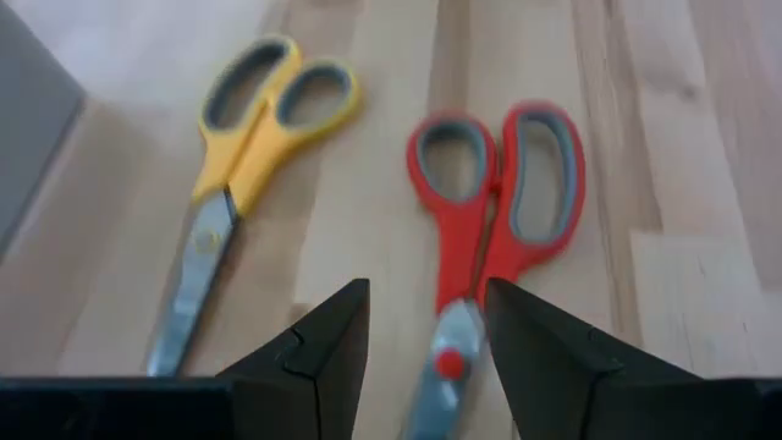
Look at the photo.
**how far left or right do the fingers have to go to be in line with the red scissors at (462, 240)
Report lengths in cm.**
From here, 1.6 cm right.

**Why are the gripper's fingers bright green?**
They are black, not green.

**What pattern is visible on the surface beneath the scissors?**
The surface shows a wood grain in lighter and darker strips.

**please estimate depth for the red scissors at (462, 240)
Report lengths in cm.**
Roughly 15.1 cm.

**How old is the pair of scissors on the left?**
The age of the scissors cannot be determined from the photo.

